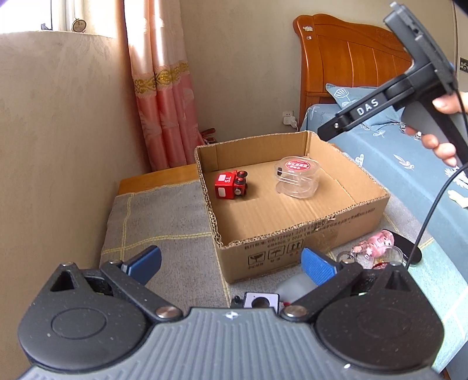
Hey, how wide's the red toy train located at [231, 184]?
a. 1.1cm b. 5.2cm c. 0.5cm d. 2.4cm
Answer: b
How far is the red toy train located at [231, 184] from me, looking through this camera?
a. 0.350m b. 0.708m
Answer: a
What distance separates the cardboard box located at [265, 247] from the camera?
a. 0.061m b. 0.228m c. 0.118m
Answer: b
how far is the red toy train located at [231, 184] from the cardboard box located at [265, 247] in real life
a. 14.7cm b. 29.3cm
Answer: a
